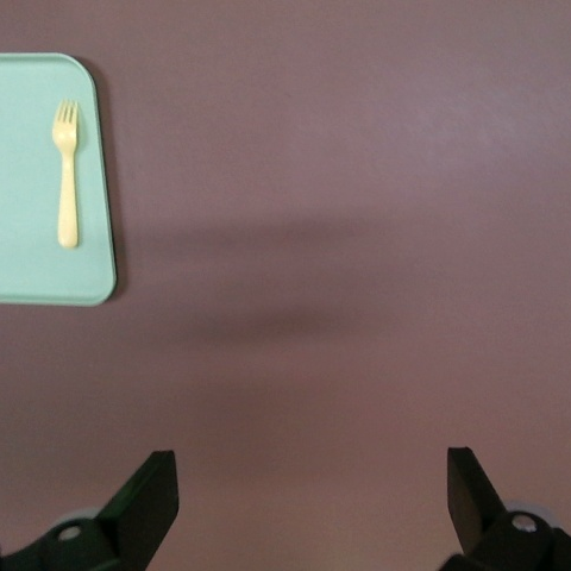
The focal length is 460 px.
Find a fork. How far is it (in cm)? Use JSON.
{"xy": [67, 179], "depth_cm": 49.8}
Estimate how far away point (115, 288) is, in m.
0.531
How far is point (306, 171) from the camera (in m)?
0.481
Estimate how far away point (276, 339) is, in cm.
53.0
